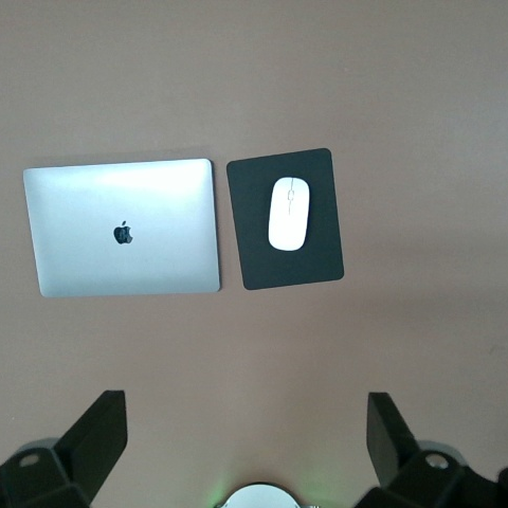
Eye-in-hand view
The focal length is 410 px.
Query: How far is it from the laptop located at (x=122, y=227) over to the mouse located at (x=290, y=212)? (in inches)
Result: 10.6
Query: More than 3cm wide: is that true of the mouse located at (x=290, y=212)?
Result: yes
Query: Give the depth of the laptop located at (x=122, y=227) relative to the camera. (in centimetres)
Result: 65.6
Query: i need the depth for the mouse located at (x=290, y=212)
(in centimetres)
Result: 62.7
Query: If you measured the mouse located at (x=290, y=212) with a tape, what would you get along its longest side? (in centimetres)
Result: 11.2
